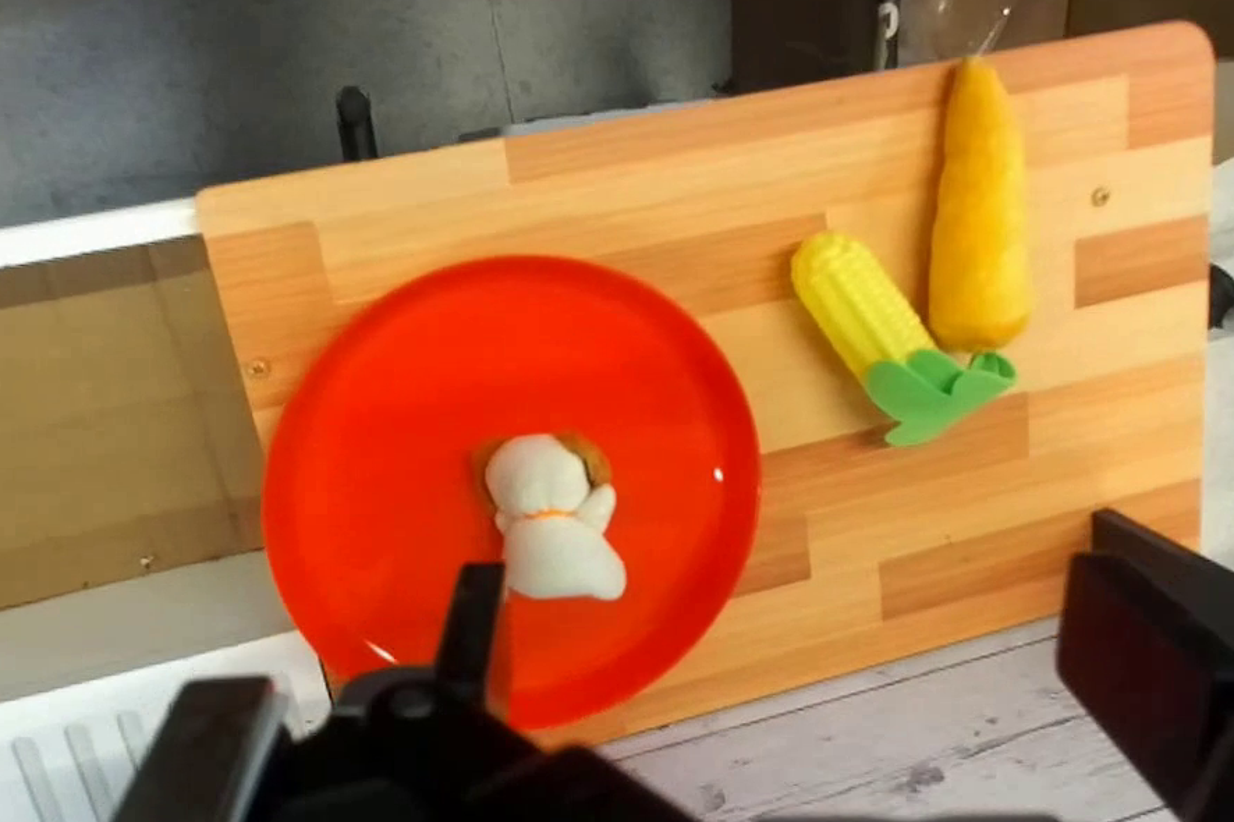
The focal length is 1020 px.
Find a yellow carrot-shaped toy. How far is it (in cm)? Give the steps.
Pixel: (979, 211)
Endpoints: (980, 56), (980, 351)
Size in pixels = 351 − 56 = 295 px
Actual size ≈ 10.8 cm
Depth = focal length × actual size / size in pixels = 1020 × 10.8 / 295 = 37.3 cm
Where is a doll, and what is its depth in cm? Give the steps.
Pixel: (556, 528)
Endpoints: (542, 434), (565, 598)
Size in pixels = √((565 − 542)² + (598 − 434)²) = 166 px
Actual size ≈ 5.9 cm
Depth = focal length × actual size / size in pixels = 1020 × 5.9 / 166 = 36.3 cm
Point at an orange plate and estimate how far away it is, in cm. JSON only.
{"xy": [394, 383], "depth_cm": 37.1}
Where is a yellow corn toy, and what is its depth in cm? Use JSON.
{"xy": [862, 308], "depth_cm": 36.9}
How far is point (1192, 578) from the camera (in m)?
0.40
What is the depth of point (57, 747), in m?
0.40
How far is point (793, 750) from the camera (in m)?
0.40
